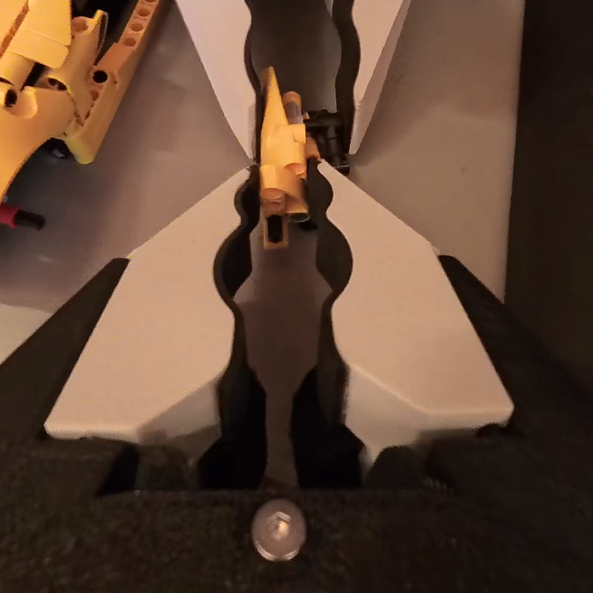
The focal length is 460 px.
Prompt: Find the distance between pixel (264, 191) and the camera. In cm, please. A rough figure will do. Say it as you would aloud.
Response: Thirteen centimetres

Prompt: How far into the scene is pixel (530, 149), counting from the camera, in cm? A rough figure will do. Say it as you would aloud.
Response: Seventeen centimetres

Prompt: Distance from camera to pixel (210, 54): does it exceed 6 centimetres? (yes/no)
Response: Yes

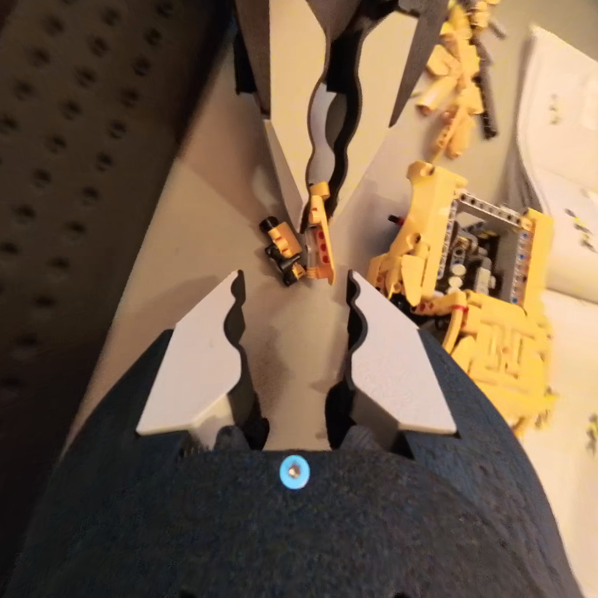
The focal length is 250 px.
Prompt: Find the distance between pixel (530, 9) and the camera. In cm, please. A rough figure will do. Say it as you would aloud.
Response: Twenty-six centimetres

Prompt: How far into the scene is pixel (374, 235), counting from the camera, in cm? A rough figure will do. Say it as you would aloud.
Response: Twenty centimetres

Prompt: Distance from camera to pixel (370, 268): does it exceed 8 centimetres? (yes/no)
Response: Yes

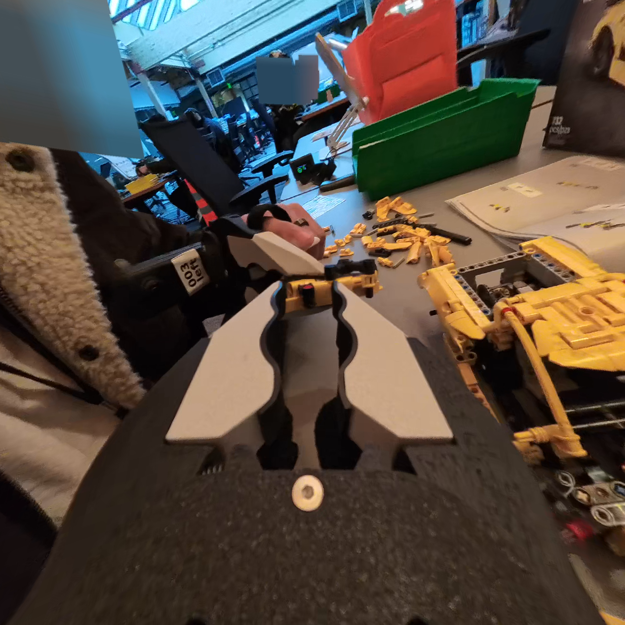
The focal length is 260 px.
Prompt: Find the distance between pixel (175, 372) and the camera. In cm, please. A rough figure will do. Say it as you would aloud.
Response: Eight centimetres

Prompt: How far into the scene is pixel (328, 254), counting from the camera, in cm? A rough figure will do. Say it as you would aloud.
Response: Forty-three centimetres

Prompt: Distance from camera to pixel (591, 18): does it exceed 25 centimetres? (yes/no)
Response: Yes

